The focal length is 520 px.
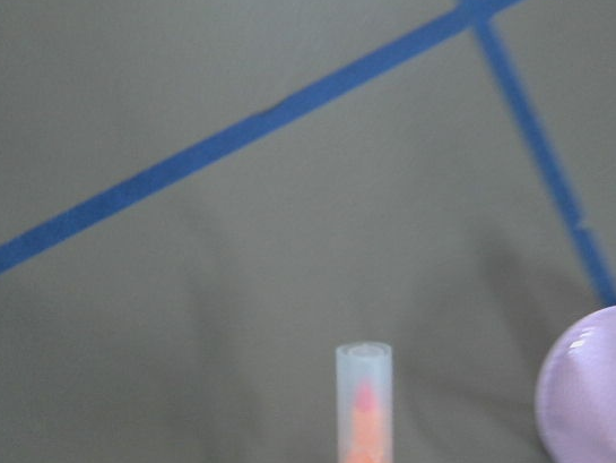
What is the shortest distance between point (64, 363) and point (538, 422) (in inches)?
8.11

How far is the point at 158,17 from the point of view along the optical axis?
0.223 m

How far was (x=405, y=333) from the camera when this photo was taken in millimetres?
227

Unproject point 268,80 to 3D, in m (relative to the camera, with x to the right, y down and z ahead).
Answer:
(-0.017, -0.064, 0.225)

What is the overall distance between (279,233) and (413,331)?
72 millimetres

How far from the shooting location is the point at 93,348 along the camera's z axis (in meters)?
0.221

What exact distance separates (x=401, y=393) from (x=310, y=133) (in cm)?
12.0

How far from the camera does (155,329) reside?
222mm

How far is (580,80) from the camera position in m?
0.232

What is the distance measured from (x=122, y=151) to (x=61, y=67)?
0.138 feet

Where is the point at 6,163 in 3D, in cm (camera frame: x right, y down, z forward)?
(-12.3, -2.8, 22.0)

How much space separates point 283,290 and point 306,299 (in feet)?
0.036

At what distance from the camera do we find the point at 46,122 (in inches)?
8.70

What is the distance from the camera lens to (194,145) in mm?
224

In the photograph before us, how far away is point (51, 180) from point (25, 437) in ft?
0.349

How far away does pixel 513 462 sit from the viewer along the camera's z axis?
0.752ft

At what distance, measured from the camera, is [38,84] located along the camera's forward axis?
22.1cm

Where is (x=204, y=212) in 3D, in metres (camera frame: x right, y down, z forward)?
(-0.044, -0.008, 0.224)
